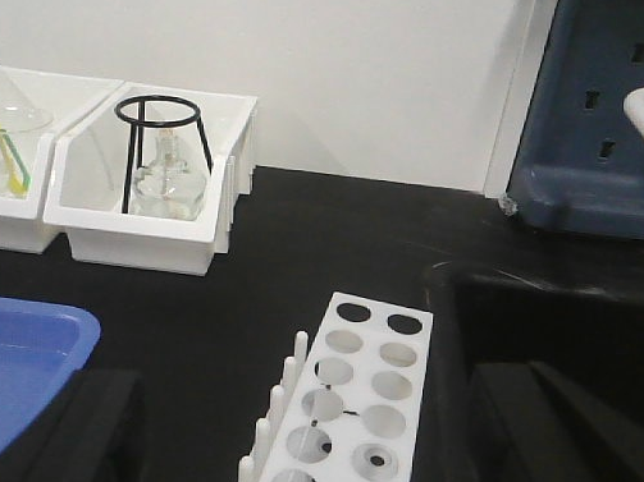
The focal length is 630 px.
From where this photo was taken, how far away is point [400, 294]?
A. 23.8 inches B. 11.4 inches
A. 23.8 inches
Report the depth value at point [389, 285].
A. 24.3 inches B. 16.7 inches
A. 24.3 inches
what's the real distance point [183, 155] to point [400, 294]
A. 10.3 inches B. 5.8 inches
A. 10.3 inches
